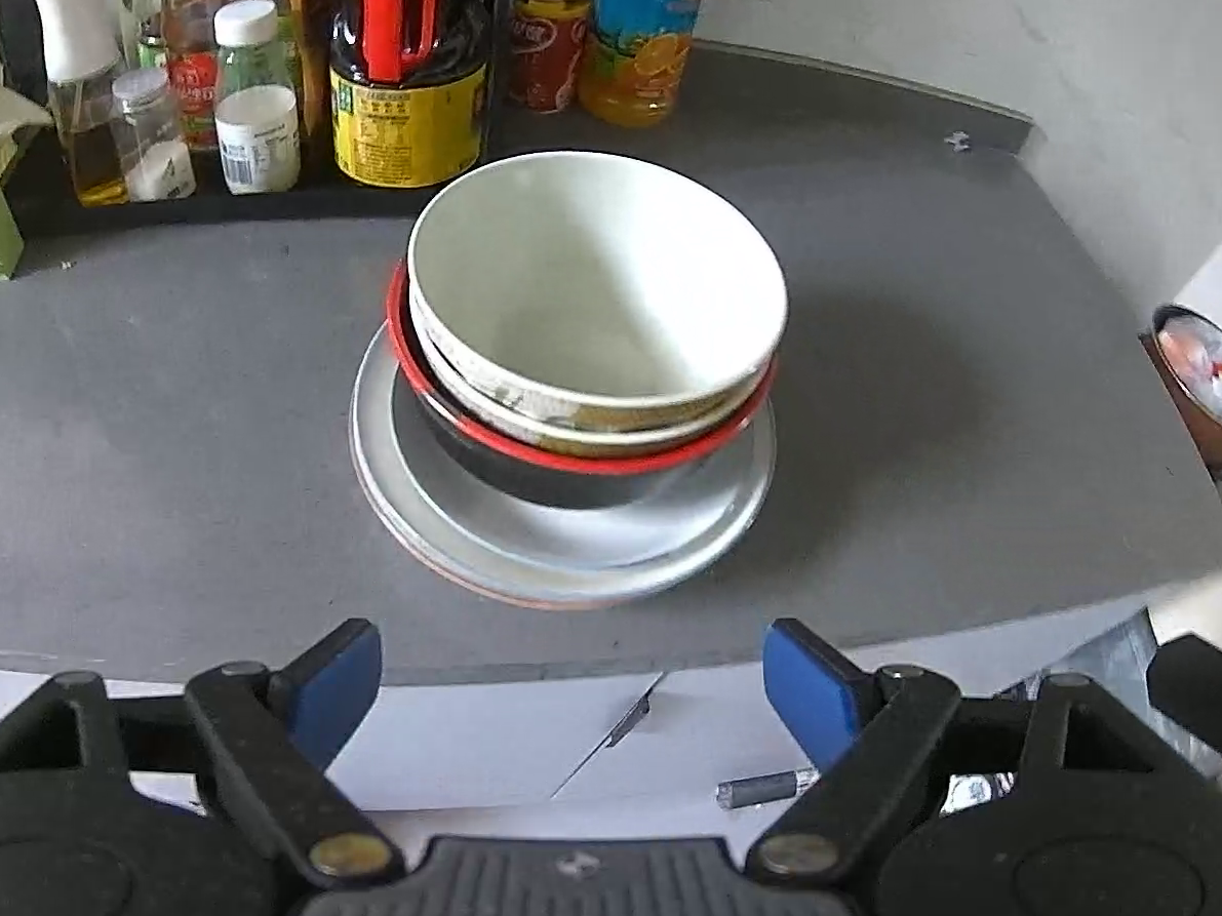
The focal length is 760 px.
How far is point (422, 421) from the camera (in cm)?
33.7
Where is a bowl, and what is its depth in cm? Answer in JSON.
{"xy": [591, 290], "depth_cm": 36.5}
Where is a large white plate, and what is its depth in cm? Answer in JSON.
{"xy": [506, 550], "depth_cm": 31.6}
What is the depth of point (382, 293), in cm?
44.3
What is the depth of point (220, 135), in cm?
42.4
